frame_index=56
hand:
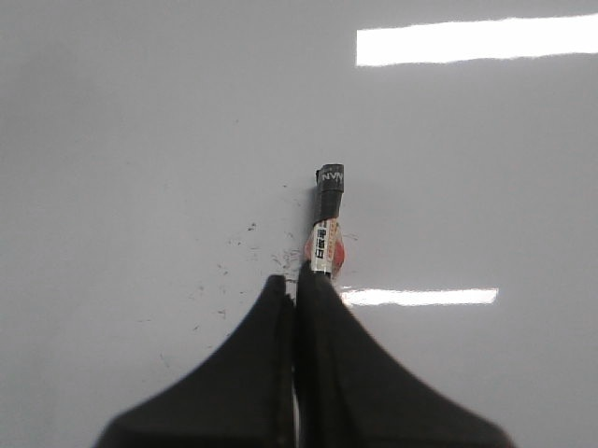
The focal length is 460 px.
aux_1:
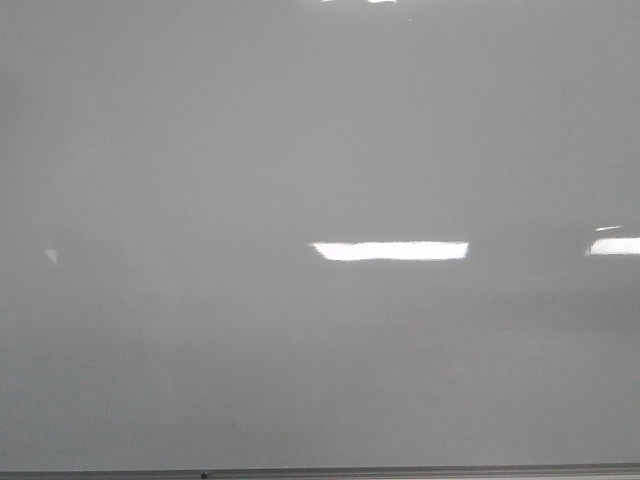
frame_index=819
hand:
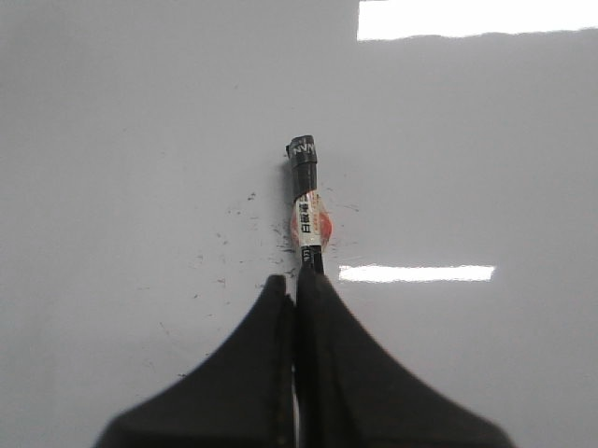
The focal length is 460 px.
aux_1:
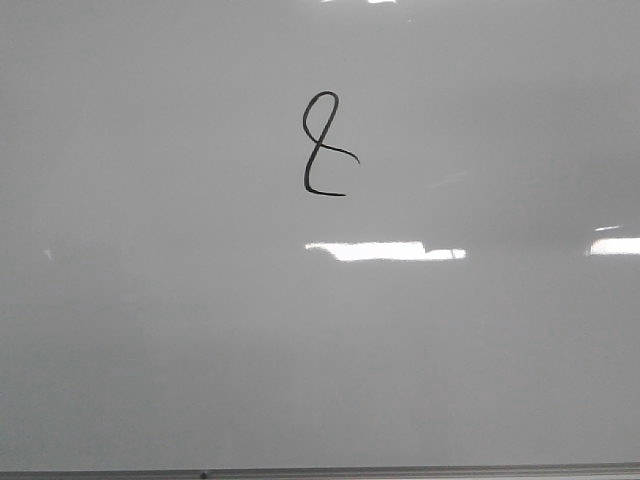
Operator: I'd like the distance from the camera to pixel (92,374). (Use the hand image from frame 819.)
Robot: Approx. 323 millimetres
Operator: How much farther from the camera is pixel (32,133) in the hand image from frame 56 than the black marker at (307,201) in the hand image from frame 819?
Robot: 55 millimetres
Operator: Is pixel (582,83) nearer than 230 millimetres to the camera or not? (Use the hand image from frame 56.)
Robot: No
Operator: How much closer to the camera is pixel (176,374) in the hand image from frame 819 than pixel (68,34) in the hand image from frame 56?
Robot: 73 millimetres
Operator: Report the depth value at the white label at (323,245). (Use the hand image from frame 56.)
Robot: Approx. 307 millimetres
